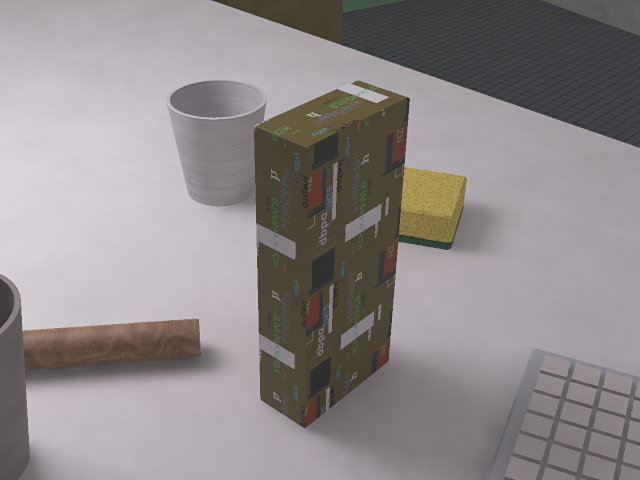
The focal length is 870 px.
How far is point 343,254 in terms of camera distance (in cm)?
47.8

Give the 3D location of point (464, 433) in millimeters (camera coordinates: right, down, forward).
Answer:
(86, 116, 519)

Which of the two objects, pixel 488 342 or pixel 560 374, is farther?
pixel 488 342

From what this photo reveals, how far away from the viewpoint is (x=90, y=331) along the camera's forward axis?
0.552 m

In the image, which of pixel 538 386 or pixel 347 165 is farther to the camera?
pixel 538 386

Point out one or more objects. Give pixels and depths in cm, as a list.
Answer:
- cup (217,141): 69.4 cm

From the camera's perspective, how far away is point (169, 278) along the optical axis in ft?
2.123

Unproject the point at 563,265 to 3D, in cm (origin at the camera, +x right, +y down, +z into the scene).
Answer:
(18.8, 2.0, 67.2)

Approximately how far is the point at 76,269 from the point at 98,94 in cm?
33.3

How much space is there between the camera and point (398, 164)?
1.600 feet

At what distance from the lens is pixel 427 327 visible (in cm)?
60.4

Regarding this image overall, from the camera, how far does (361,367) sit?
54.5cm

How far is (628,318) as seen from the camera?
617mm

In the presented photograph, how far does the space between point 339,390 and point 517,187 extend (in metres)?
0.324

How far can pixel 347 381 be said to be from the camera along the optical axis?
1.764ft

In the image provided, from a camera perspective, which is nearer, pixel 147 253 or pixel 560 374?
pixel 560 374

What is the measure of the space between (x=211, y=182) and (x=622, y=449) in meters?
0.386

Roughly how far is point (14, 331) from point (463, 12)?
12.561 ft
